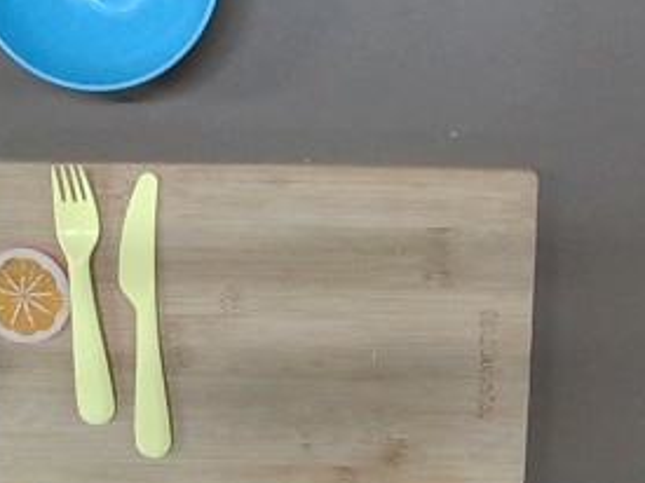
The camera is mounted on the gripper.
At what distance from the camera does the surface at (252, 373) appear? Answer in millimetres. 557 mm
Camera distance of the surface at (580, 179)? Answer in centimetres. 53.9 cm
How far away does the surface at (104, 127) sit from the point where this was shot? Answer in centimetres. 54.6 cm
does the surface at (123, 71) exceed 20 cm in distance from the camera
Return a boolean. true
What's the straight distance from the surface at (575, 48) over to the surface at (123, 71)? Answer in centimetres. 26.1 cm
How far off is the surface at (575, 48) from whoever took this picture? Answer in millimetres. 524 mm
